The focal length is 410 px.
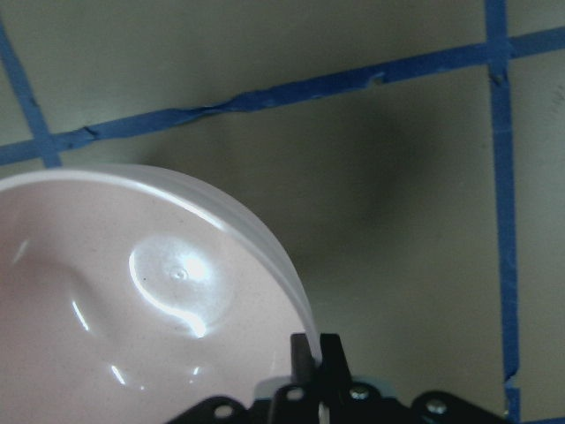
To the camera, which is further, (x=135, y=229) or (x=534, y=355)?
(x=534, y=355)

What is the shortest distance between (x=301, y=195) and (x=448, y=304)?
0.356 feet

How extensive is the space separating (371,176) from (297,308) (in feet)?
0.321

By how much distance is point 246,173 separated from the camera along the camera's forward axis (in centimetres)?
21.7

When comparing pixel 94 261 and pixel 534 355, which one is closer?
pixel 94 261

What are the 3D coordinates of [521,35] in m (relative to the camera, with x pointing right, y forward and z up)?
(0.110, 0.191, 0.082)

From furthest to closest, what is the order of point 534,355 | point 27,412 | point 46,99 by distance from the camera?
point 534,355, point 46,99, point 27,412

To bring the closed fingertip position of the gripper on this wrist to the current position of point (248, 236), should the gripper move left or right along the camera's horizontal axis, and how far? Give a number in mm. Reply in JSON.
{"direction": "left", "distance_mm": 24}

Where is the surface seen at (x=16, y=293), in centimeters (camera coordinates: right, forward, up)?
(-12.0, 17.9, -3.7)

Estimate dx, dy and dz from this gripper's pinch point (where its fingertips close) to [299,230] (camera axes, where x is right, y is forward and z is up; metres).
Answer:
(-0.004, 0.066, 0.048)

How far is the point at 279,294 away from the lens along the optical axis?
18.9 centimetres

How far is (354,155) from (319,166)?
19mm

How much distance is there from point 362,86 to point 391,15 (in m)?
0.034

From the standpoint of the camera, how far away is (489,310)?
238mm

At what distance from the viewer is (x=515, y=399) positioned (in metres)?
0.258

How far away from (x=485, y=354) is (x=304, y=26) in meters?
0.216

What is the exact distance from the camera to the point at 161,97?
206 mm

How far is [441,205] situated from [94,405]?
0.662 ft

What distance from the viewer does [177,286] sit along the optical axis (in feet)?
0.699

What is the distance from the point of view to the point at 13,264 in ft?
0.575

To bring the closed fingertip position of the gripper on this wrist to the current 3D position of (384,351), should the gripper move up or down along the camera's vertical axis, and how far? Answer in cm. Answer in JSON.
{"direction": "down", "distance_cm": 2.7}

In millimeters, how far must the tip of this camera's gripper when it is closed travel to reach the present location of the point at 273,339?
38

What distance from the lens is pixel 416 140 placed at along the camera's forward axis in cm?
20.8

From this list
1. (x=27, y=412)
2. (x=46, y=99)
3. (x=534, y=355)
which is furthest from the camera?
(x=534, y=355)

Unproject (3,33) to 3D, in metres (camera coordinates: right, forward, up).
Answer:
(-0.139, 0.198, 0.086)

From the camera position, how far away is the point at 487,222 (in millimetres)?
221
